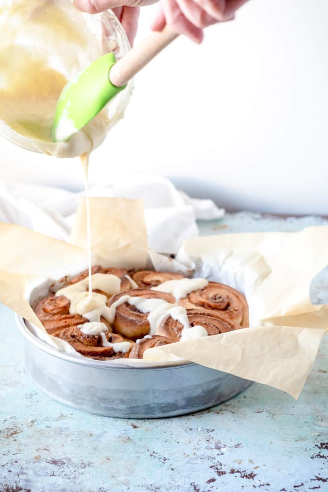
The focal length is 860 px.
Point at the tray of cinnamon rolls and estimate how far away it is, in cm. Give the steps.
Position in the image: (125, 340)
Endpoints: (24, 340), (247, 326)
Size in the image = √((247 - 24)² + (340 - 326)²) = 223 px
True size ≈ 23.1 cm
Depth = focal length · true size / size in the image = 860 · 23.1 / 223 = 89.1 cm
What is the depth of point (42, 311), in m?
0.964
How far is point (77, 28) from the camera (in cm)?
87.2
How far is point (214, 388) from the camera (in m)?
0.843
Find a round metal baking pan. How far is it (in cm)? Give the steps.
Position in the image: (126, 383)
Endpoints: (26, 368), (248, 386)
Size in the image = √((248 - 26)² + (386 - 368)²) = 223 px
True size ≈ 21.6 cm
Depth = focal length · true size / size in the image = 860 · 21.6 / 223 = 83.3 cm
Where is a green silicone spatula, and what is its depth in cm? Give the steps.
Position in the image: (102, 84)
Endpoints: (52, 132), (169, 27)
Size in the image = √((169 - 52)² + (132 - 27)²) = 157 px
True size ≈ 14.6 cm
Depth = focal length · true size / size in the image = 860 · 14.6 / 157 = 80.0 cm
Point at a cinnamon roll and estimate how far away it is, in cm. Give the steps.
Position in the image: (195, 320)
Endpoints: (157, 328), (239, 325)
Size in the image = √((239 - 157)² + (328 - 325)²) = 82 px
True size ≈ 8.7 cm
Depth = focal length · true size / size in the image = 860 · 8.7 / 82 = 91.2 cm
